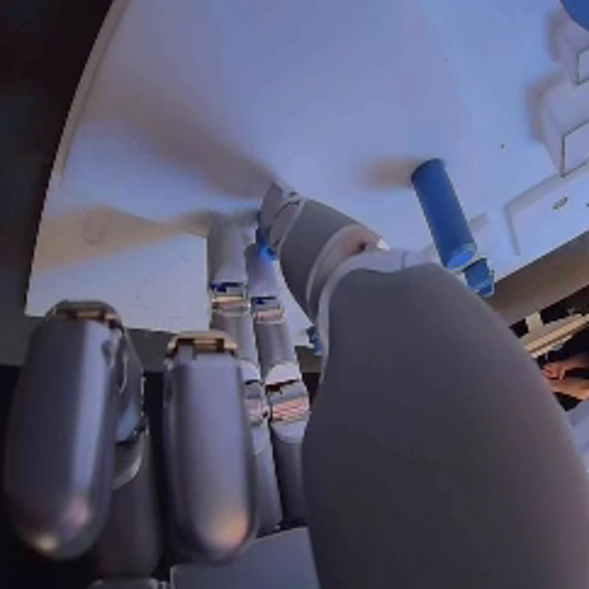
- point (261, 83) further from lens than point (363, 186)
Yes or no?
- no
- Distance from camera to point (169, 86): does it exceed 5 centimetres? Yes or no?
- yes
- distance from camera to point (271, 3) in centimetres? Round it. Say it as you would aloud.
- eight centimetres
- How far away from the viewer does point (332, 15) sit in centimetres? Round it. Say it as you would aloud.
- nine centimetres
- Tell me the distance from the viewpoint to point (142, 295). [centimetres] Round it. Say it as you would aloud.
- nineteen centimetres
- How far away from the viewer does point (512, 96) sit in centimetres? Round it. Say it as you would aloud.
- twelve centimetres
